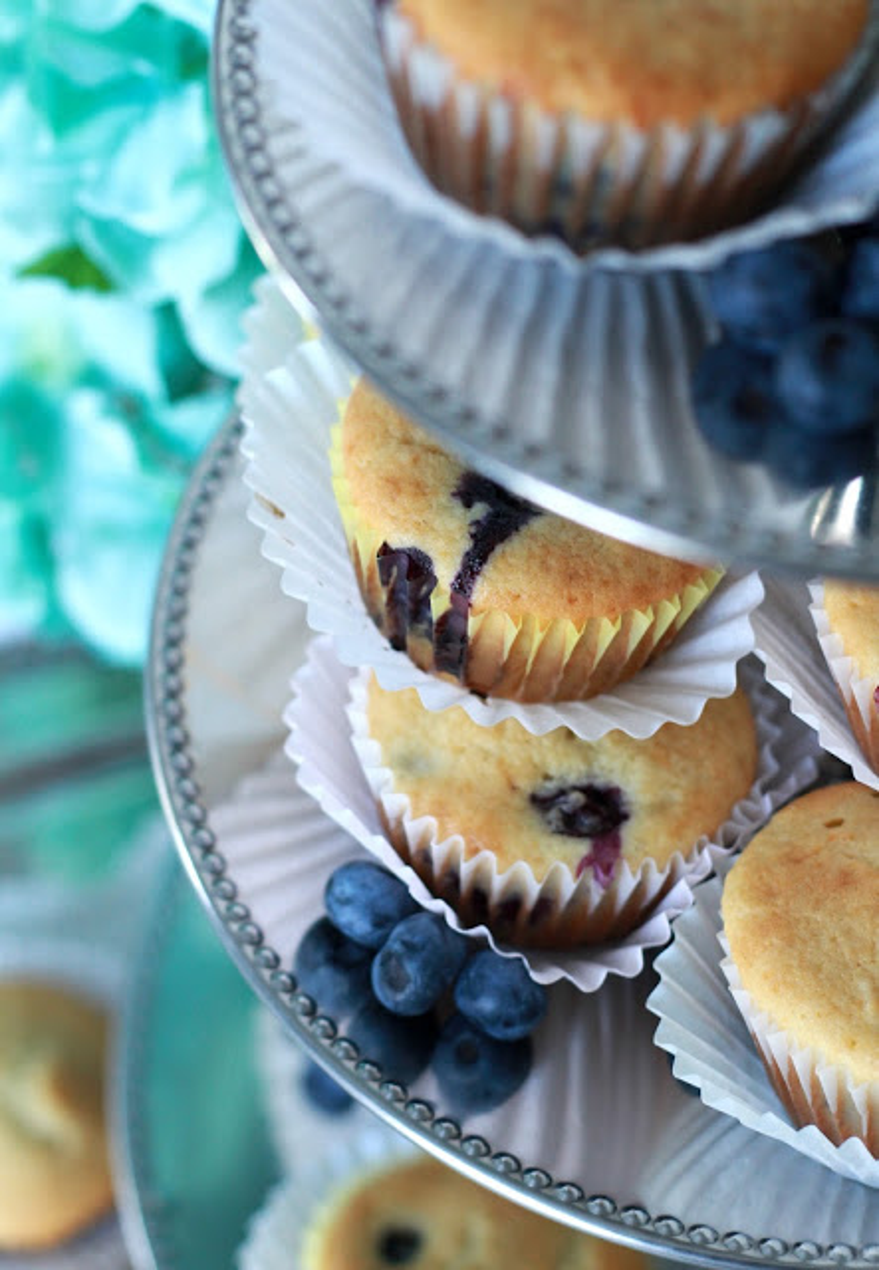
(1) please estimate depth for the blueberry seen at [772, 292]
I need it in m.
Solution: Approximately 0.301 meters.
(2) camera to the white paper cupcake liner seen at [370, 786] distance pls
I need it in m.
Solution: Its depth is about 0.419 meters.
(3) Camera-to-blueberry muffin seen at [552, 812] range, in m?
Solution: About 0.399 meters.
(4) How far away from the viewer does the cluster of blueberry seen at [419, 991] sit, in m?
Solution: Depth: 0.390 meters.
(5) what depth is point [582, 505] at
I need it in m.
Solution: 0.298 meters or so.
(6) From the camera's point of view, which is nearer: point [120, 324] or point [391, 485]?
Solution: Point [391, 485], by the look of it.
